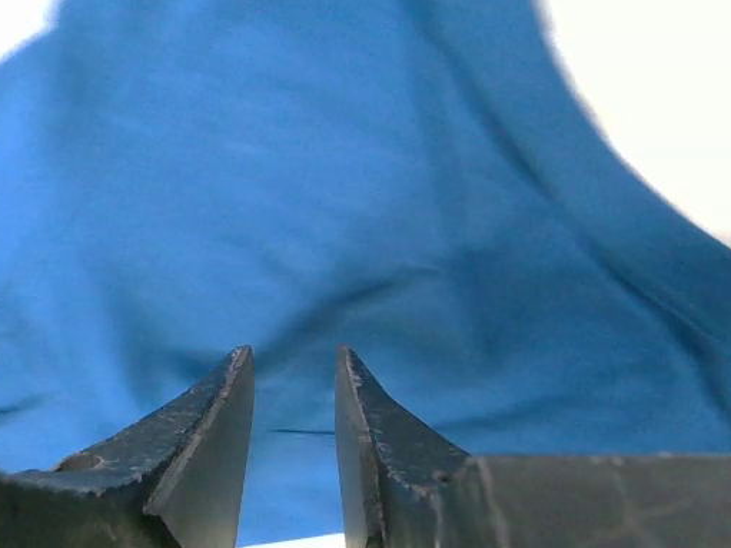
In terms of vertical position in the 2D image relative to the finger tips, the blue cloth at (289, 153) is further up.
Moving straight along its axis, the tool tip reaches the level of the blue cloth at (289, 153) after 0.085m.
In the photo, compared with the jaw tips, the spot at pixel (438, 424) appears lower.
